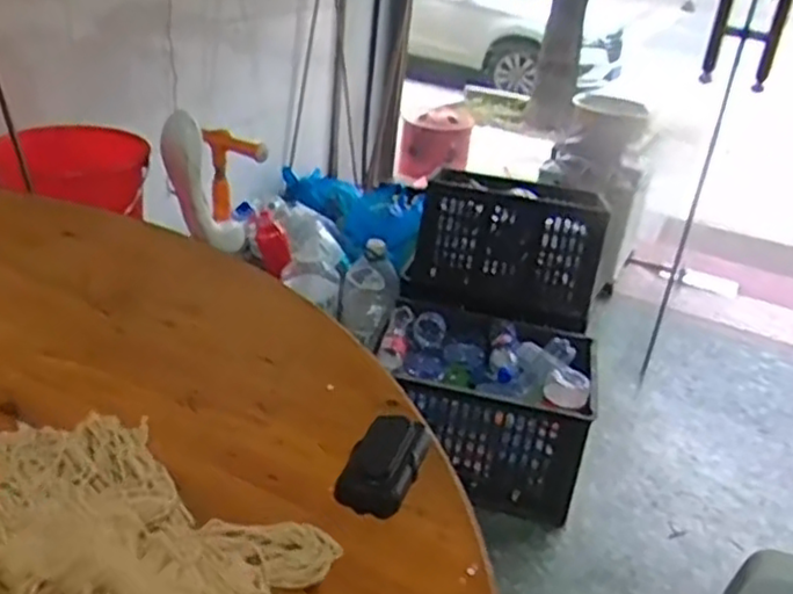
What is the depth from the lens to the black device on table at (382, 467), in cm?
63.9
